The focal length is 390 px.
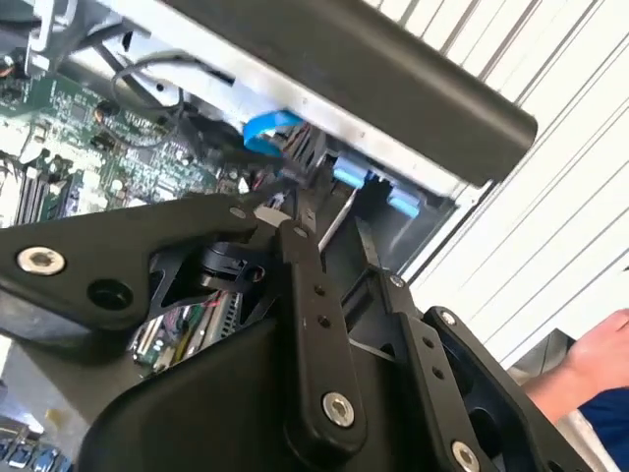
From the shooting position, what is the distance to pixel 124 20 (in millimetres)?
199

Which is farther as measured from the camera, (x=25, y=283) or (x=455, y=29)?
(x=455, y=29)

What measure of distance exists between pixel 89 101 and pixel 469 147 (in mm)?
292

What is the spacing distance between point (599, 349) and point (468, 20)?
1.798ft

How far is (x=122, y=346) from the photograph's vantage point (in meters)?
0.067

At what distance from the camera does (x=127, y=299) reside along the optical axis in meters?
0.069

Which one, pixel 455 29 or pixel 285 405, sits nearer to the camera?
pixel 285 405

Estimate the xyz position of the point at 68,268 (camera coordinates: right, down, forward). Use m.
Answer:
(-0.042, 0.006, 0.067)

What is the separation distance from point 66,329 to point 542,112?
0.365m

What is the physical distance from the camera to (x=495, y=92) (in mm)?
166

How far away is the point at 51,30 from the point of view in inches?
6.23

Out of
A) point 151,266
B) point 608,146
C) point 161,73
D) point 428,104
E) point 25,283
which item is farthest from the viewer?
point 608,146

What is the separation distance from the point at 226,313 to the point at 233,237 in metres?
0.217

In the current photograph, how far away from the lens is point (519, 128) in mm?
167

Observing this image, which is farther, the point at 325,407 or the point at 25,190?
the point at 25,190

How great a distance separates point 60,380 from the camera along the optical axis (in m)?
0.062

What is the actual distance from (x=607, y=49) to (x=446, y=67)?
227 millimetres

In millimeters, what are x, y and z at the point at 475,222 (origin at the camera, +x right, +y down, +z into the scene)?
(158, -11, 377)

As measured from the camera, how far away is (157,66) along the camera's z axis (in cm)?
22.0

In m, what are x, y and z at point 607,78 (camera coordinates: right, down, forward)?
(0.232, -0.123, 0.303)

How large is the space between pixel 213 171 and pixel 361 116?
0.201 m

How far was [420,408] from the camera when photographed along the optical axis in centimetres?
7.5

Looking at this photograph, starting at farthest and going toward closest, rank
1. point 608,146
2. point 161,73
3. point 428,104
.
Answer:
point 608,146 > point 161,73 > point 428,104
